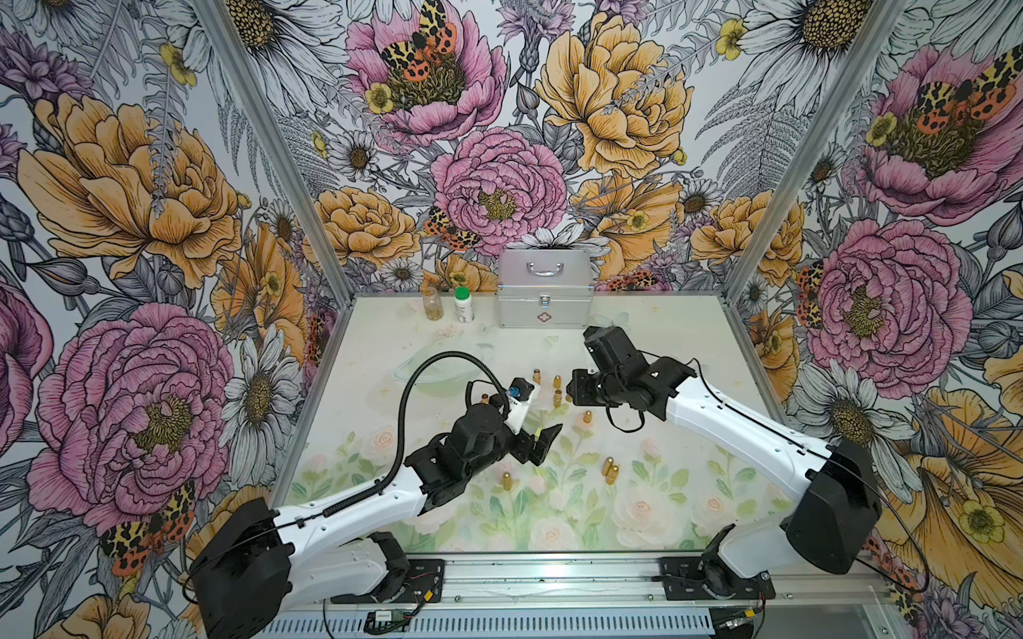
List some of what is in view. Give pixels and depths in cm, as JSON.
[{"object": "white bottle green cap", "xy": [463, 298], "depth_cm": 111.3}]
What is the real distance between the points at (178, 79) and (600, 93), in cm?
75.5
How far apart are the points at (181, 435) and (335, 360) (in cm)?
43.9
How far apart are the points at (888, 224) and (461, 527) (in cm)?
99.5
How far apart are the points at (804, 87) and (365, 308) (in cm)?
120.8
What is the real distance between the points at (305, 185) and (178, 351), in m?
0.515
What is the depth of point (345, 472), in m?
0.889
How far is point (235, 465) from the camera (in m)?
0.792
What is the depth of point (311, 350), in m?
1.088
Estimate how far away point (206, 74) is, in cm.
72.6
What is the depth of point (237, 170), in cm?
80.4
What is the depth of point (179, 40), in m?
0.668
